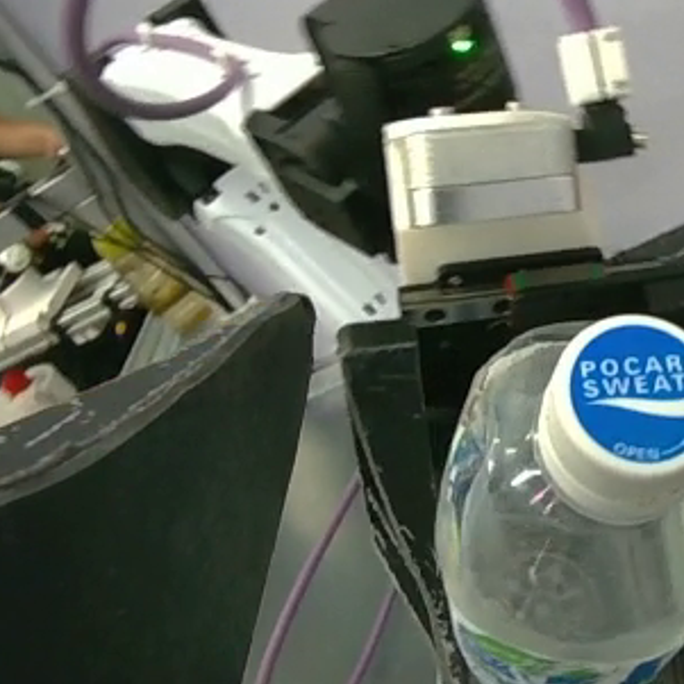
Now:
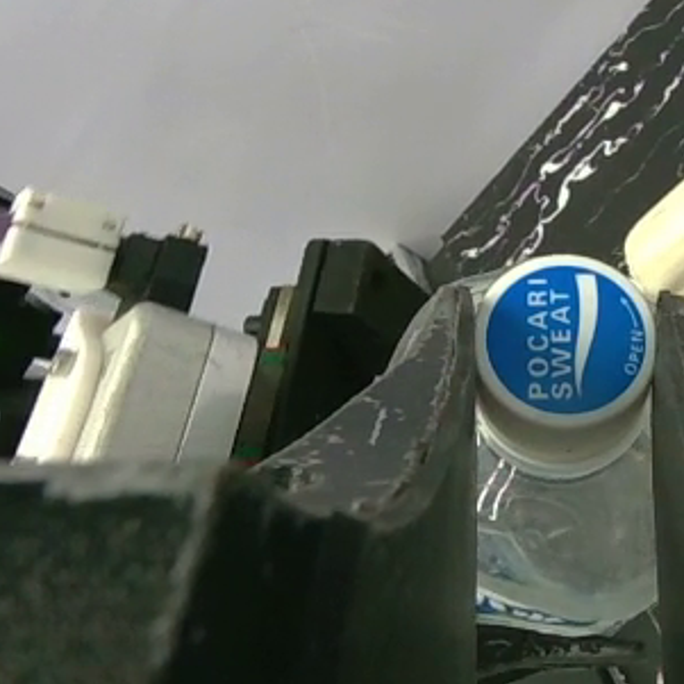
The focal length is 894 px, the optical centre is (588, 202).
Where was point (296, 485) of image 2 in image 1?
on the gripper
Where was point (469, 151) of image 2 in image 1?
[649, 200]
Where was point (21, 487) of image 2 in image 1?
on the gripper
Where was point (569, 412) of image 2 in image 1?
moved
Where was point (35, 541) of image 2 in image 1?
on the gripper
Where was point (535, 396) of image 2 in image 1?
moved
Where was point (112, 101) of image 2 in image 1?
hidden
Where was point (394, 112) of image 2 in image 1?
hidden
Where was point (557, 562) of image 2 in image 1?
moved
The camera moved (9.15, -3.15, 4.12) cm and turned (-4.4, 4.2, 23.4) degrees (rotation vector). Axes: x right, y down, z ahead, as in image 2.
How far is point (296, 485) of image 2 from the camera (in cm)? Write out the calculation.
Same point in image 1: it moves with the camera, so can't triangulate
Depth ≈ 7.3 cm
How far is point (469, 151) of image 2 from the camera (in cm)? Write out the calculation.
Same point in image 1: (649, 200)
Lens distortion: small
With the camera's turn undone = (649, 200) rotated by (4.4, -4.2, -23.4) degrees = (566, 122)
Parallax in x = 566 - 469 = 97 px
Pixels from centre = 566 - 588 = -22 px
Depth = (focal length · move right - pixels from centre · move ahead) / parallax = (894 · 9.15 - (-22) · 4.12) / 97 = (8180.1 - (-90.64)) / 97 = 8270.74 / 97 = 85.3 cm
